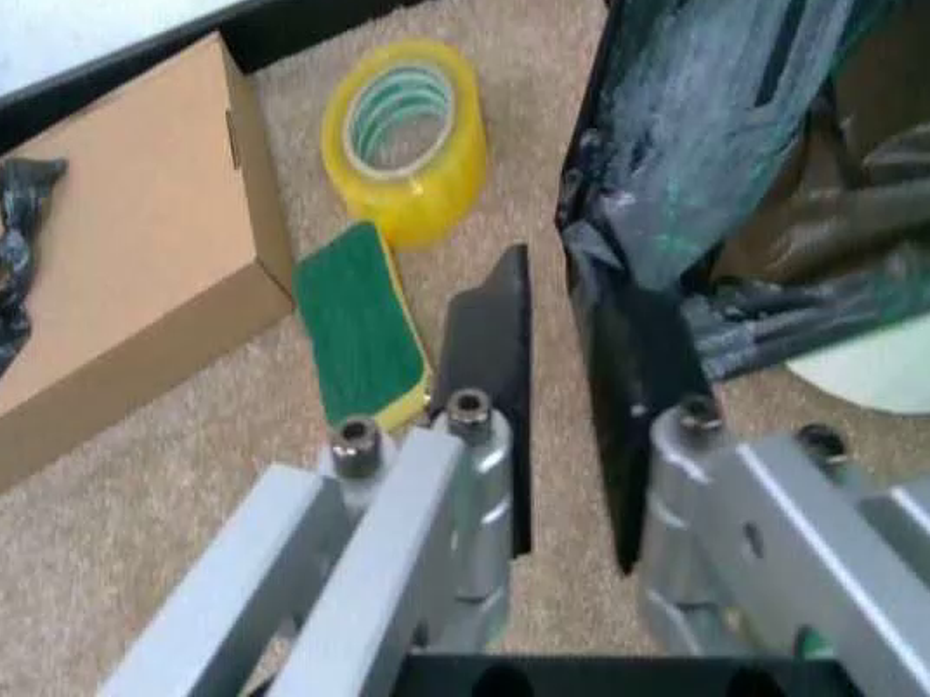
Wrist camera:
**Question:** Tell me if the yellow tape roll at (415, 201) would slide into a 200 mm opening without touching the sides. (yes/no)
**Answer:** yes

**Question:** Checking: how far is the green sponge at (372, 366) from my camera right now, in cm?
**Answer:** 36.9 cm

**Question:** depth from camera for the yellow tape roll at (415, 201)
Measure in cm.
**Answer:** 40.0 cm

